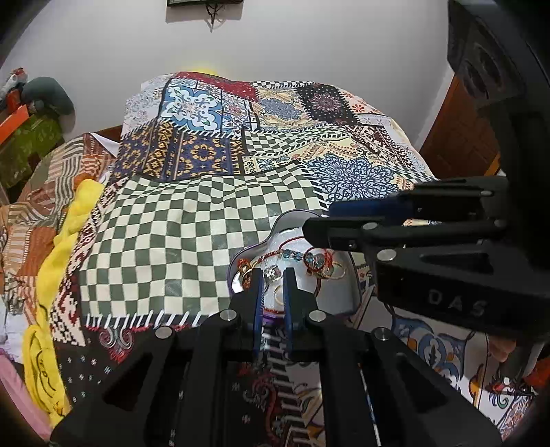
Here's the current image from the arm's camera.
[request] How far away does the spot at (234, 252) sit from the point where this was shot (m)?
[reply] 0.189
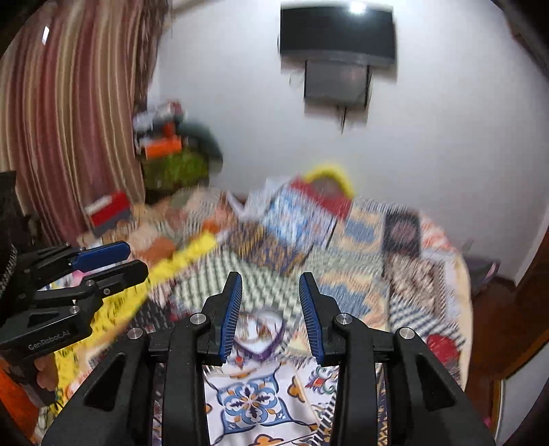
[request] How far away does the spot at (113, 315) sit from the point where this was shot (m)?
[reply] 0.448
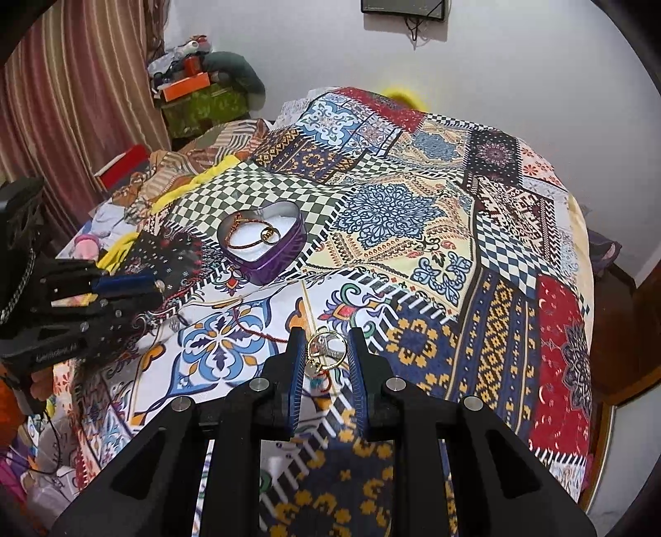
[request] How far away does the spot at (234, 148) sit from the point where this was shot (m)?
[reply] 0.886
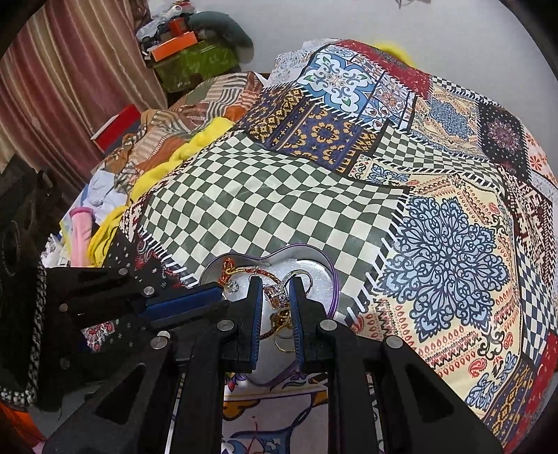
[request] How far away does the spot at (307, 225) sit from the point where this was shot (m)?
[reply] 0.186
